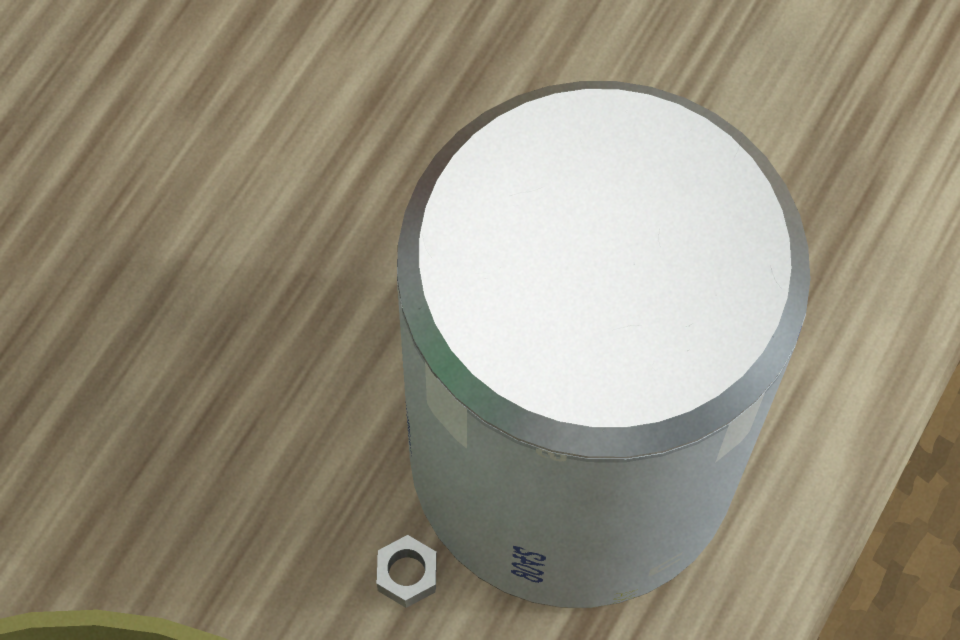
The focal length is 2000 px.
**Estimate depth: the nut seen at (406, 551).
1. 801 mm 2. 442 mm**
2

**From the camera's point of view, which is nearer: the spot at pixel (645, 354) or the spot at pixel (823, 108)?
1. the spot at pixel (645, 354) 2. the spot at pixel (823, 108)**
1

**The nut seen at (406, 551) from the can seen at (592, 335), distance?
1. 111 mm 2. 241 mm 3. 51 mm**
1

